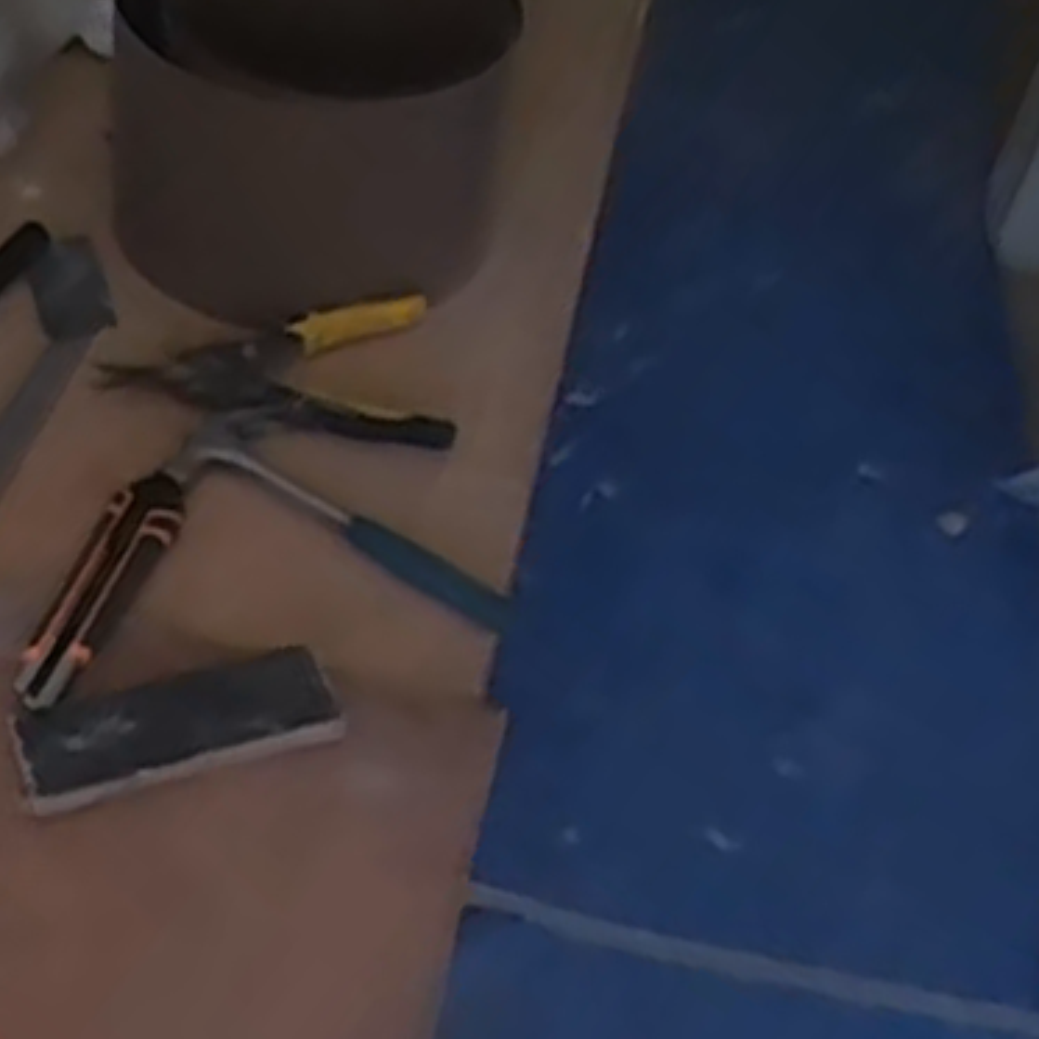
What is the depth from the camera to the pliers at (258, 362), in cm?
116.0
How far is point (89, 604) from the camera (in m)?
1.007
